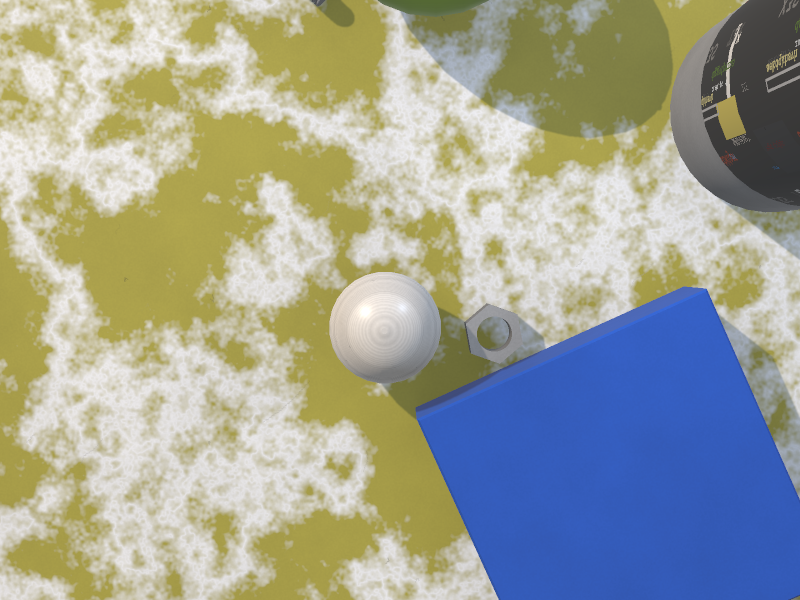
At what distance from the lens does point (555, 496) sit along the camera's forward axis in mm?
365

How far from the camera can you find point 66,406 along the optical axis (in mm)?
395

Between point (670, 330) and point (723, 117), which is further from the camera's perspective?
point (670, 330)

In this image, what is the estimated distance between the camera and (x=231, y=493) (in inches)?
15.60

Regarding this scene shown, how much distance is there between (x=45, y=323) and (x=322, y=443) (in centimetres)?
11.3

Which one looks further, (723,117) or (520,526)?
(520,526)

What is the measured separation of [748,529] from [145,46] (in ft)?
0.915

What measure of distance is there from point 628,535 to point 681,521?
0.019 meters

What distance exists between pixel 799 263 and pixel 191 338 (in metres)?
0.230

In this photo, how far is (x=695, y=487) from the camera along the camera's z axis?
0.365 metres

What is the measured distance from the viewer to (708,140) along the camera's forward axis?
35.4 cm

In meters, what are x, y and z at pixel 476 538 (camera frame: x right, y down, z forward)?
(0.027, 0.083, 0.366)

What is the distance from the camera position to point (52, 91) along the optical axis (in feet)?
1.281

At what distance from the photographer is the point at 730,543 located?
1.201 ft

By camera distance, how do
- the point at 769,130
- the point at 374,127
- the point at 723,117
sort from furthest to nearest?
the point at 374,127 → the point at 723,117 → the point at 769,130

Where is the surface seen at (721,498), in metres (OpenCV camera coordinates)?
(0.112, 0.069, 0.366)

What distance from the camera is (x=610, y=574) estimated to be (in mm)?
366
